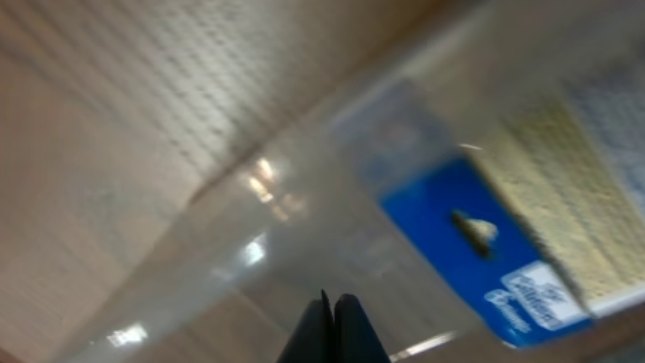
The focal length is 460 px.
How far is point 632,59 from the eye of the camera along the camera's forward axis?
130 millimetres

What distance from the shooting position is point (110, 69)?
0.165m

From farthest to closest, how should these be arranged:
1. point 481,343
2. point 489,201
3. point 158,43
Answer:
point 481,343 → point 158,43 → point 489,201

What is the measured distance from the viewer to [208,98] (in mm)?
163

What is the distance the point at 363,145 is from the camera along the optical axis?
6.30 inches

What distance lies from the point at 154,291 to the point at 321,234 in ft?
0.301

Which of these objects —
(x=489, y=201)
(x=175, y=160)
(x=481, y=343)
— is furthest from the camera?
(x=481, y=343)

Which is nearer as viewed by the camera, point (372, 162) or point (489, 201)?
point (489, 201)

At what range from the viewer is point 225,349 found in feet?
0.761

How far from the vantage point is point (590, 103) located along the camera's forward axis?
0.136 metres

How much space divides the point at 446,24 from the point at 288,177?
0.253ft

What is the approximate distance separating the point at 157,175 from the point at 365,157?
8.4cm

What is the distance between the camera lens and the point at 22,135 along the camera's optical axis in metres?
0.188

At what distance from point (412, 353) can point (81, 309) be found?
16.6 cm

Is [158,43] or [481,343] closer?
[158,43]

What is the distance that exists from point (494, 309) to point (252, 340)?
12.1cm

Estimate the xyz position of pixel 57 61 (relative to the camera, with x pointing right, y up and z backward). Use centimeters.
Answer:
(-9.6, 4.4, -16.8)

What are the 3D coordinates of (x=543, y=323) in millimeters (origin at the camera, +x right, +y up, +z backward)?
(73, -47, -151)

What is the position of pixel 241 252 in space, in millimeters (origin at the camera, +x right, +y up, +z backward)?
(-34, -30, -197)

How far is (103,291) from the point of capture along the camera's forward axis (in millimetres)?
228

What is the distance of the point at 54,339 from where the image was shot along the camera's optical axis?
0.256 meters

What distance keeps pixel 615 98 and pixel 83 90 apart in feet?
0.594

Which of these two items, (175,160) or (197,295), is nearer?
(175,160)
